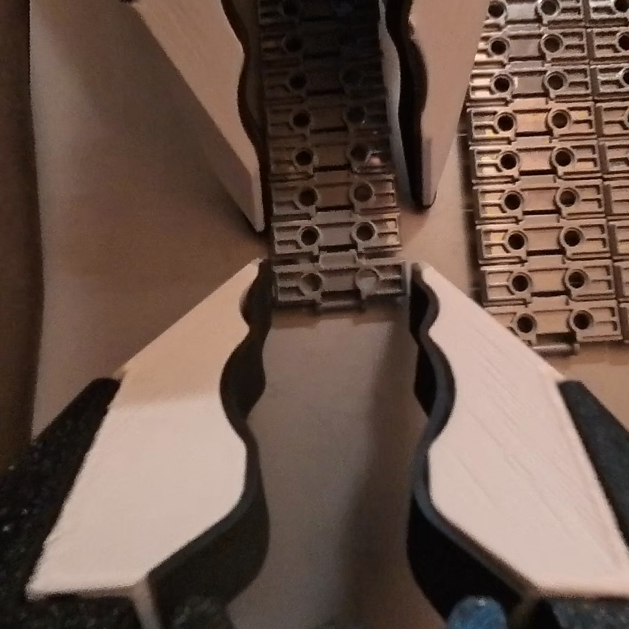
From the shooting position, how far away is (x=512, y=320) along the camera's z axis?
149 mm

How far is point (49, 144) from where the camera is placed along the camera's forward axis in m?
0.176

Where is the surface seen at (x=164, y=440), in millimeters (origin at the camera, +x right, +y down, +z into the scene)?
(-22, 19, 83)

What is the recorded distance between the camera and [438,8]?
12.3 centimetres

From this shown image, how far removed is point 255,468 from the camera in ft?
0.258

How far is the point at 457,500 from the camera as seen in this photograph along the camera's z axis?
71mm

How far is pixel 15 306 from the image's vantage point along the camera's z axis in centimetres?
16.3

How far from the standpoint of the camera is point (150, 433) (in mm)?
84

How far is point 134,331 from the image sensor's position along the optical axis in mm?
165

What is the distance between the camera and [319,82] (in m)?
0.165

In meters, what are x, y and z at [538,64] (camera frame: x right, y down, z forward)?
(0.069, -0.075, 0.159)
